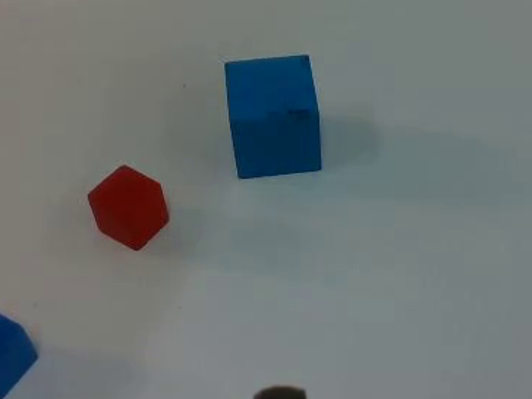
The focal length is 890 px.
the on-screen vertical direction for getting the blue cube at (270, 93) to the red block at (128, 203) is down
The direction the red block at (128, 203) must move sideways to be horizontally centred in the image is right.
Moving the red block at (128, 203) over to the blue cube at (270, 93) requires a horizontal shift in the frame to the right.
